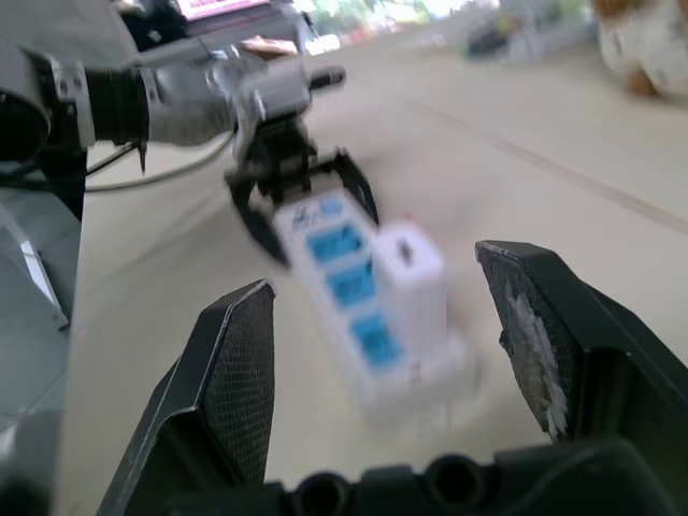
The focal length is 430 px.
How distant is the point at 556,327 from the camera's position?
0.212ft

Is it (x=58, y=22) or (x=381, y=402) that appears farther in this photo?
(x=58, y=22)

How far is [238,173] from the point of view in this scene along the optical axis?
308 millimetres

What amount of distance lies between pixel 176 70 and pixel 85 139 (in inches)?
3.45

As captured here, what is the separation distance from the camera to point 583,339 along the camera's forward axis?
2.36 inches

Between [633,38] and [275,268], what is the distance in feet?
1.157

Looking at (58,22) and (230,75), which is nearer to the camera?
(230,75)

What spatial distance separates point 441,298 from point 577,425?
0.108 meters

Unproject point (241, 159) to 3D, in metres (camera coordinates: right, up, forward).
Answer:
(-0.072, 0.072, 0.314)

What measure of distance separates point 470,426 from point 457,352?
3.1cm

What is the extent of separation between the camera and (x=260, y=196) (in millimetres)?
338

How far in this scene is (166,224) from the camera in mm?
372

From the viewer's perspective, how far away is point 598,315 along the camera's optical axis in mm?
63

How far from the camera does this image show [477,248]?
10.4 centimetres

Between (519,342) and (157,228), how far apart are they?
34.8 cm

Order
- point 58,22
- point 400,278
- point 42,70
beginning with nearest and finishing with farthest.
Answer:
point 400,278 < point 42,70 < point 58,22

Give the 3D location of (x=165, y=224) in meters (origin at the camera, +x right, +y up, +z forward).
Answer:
(-0.153, 0.029, 0.372)

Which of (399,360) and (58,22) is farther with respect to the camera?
(58,22)

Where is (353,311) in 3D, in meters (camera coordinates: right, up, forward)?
(0.007, -0.026, 0.209)

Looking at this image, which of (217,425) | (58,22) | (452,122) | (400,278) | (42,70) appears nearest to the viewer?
(217,425)

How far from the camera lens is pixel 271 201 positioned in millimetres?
339

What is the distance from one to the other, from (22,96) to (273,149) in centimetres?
16.3

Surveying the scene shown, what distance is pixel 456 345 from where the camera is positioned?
190mm
